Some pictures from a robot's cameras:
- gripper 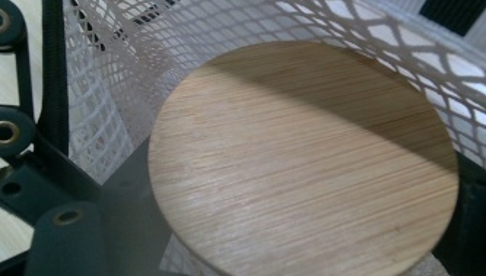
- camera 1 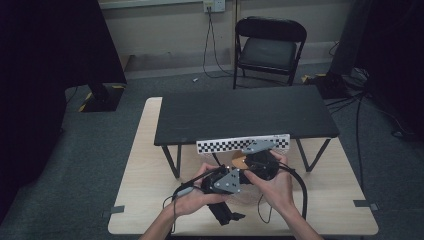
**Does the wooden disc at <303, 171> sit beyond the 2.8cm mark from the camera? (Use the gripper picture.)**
yes

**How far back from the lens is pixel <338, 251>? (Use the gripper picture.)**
around 5.0cm

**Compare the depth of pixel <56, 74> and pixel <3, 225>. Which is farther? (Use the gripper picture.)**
pixel <3, 225>

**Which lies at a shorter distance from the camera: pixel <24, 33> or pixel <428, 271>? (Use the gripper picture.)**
pixel <24, 33>

